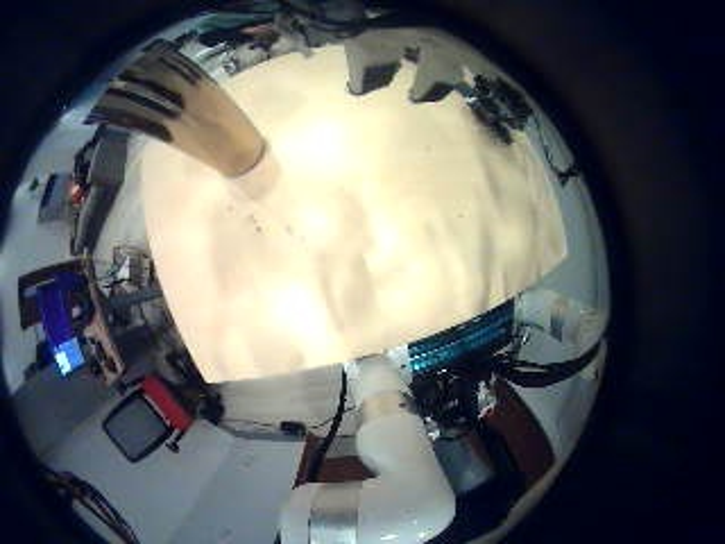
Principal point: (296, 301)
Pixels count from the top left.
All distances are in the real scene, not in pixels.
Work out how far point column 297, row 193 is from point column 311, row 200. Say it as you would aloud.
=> one inch
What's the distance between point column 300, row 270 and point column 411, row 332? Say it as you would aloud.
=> nine inches
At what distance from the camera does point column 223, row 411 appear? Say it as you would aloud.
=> fifty-six inches
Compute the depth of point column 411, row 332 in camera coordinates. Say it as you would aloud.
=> ten inches
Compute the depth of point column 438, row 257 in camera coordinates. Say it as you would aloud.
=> nine inches
